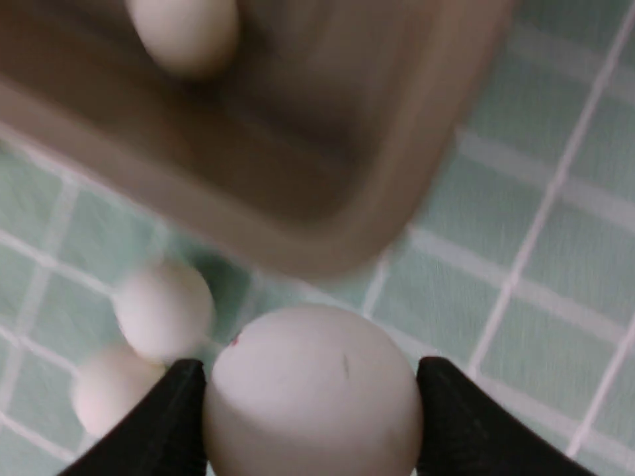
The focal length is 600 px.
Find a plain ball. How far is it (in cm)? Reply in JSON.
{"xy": [186, 28], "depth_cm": 20.2}
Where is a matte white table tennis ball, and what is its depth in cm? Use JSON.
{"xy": [313, 414], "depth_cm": 9.1}
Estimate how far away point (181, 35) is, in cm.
20.3
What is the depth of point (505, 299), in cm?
22.4
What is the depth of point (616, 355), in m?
0.219
